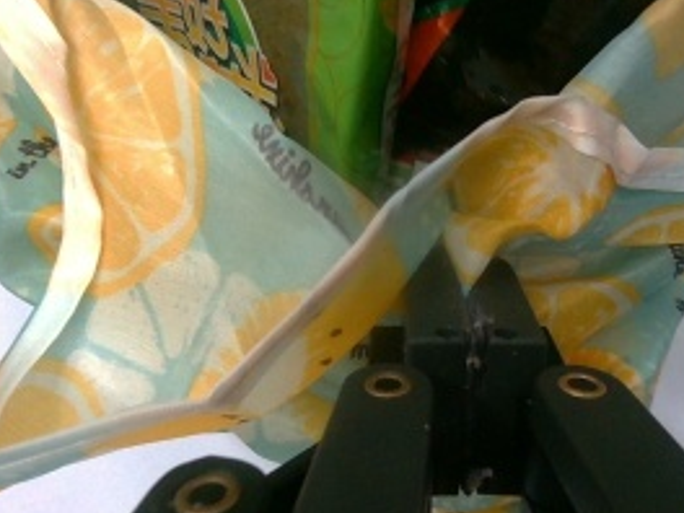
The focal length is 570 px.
Input: Need depth of the spot at pixel [490, 167] from the camera. Use cm.
Output: 9.3 cm
Input: What's the camera's distance to the spot at pixel [545, 130] in cm?
Output: 8.9 cm
Input: Give the depth of the spot at pixel [187, 213] relative to the camera. Use cm.
Output: 10.5 cm
Input: Between the spot at pixel [490, 167] and the spot at pixel [506, 226], what's the distance in cm?
Output: 1.0 cm
Input: Find the distance between the spot at pixel [545, 130] and the spot at pixel [187, 213]. Use cm.
Output: 6.4 cm
Input: Please report the distance between the lens and the spot at pixel [99, 224]. Use cm.
Output: 11.2 cm
Input: What's the distance to the spot at pixel [506, 226] from the camera position in cm?
Output: 9.4 cm
